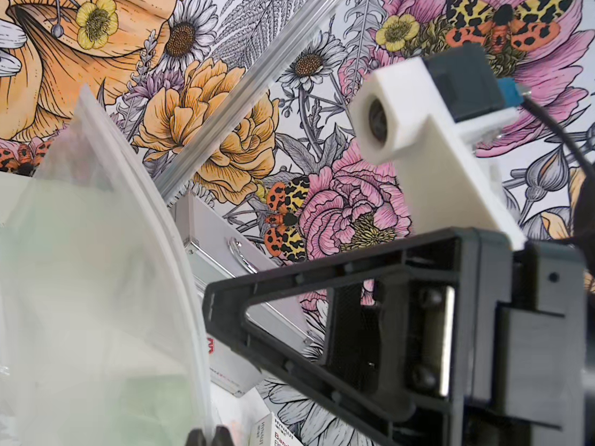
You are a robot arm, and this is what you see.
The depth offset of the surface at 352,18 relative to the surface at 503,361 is 60 centimetres.
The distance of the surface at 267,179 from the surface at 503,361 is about 65 centimetres.
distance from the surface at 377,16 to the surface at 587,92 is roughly 32 centimetres
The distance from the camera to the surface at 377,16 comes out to 71 centimetres.
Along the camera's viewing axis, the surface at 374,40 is 71 centimetres out.
